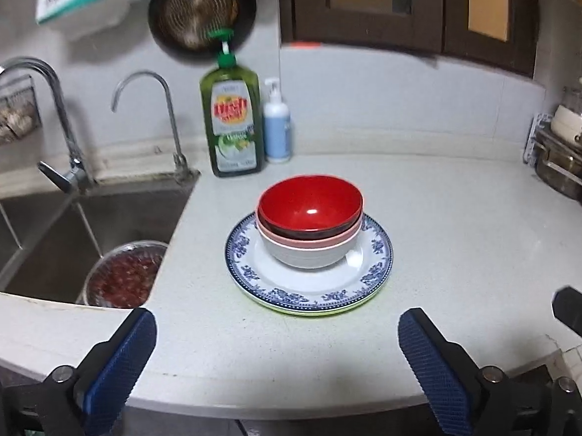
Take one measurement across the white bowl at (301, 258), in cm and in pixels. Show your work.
Physical span ≈ 9.5 cm
Edges: (267, 251), (350, 249)
Apparent span = sqrt((350 - 267)^2 + (251 - 249)^2) = 83 px
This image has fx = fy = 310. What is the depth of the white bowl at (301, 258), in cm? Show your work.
Depth = focal length * physical span / apparent span = 310 * 9.5 / 83 = 35.5 cm
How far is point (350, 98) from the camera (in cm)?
61.8
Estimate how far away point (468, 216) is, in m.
0.466
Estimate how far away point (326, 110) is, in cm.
63.7
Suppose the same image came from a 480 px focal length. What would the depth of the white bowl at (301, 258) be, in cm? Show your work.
Depth = focal length * physical span / apparent span = 480 * 9.5 / 83 = 54.9 cm
